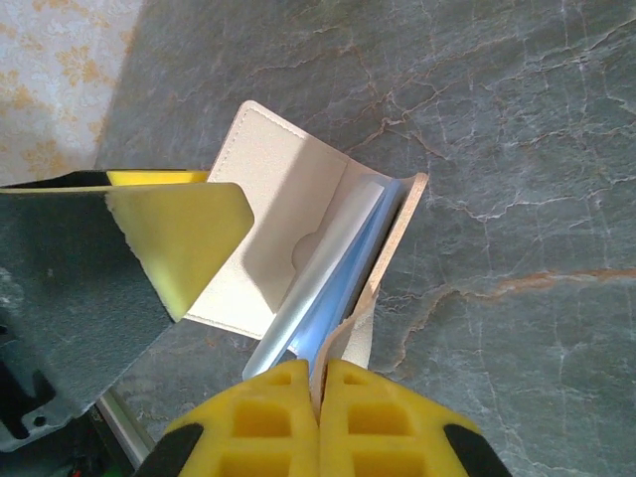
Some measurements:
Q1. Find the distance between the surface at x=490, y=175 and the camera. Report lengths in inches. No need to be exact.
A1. 6 inches

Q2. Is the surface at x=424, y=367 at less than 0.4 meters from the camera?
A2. yes

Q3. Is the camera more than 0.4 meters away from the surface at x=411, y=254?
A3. no

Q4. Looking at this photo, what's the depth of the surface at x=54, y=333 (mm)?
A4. 89 millimeters

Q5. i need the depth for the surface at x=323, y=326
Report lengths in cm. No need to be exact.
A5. 13 centimeters

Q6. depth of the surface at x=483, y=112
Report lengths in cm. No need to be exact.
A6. 17 centimeters

